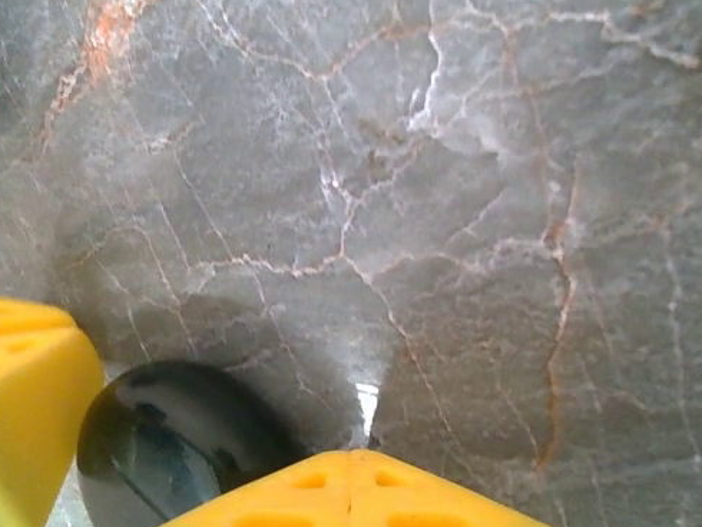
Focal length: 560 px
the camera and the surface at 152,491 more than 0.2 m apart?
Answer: No
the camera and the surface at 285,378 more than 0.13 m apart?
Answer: No
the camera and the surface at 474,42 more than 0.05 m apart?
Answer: Yes
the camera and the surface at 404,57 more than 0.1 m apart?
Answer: No
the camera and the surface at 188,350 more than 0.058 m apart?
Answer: Yes
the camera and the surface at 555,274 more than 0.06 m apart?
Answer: Yes
